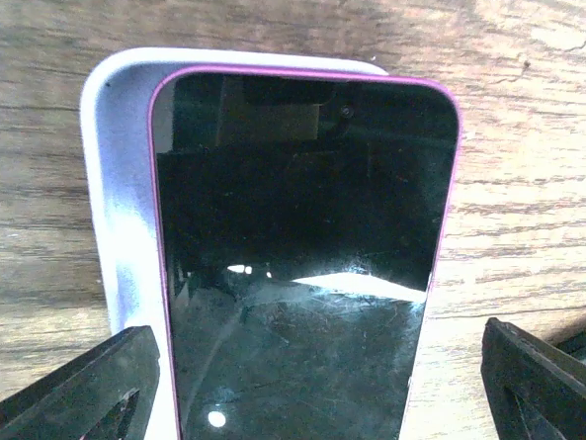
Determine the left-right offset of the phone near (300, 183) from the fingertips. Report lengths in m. 0.004 m left
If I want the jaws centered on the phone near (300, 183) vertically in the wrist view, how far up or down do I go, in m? 0.039 m up
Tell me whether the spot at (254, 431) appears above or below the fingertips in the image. below
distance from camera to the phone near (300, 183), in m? about 0.087 m
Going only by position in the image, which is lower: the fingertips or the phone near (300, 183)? the fingertips
